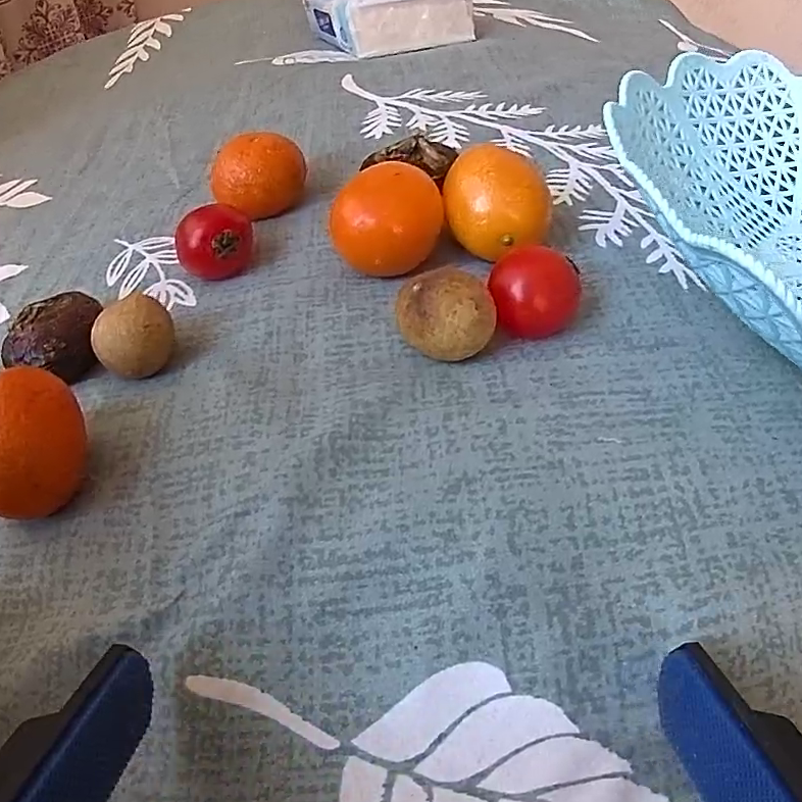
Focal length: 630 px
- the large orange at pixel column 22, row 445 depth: 13 cm
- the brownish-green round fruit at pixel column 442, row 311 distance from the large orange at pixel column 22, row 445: 11 cm
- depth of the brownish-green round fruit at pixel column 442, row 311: 16 cm
